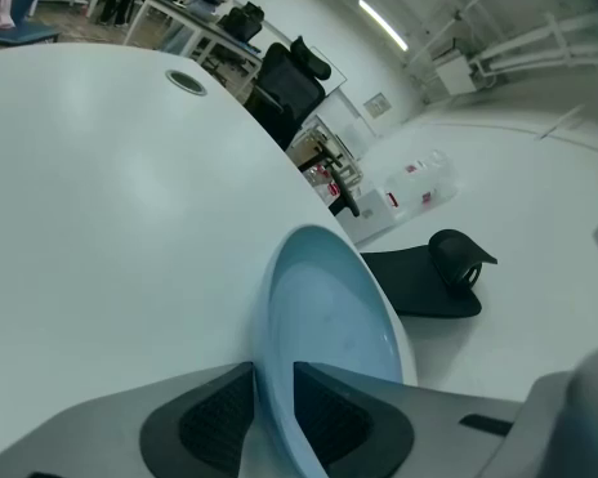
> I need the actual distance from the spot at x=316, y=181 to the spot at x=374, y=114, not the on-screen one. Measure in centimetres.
388.6
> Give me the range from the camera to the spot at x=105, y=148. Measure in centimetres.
9.1
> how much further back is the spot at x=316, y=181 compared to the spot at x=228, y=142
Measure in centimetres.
184.0
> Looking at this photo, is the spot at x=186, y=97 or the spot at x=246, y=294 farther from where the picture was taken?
spot at x=186, y=97
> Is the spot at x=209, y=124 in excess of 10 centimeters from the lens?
yes
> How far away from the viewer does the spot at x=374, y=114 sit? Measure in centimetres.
447.9
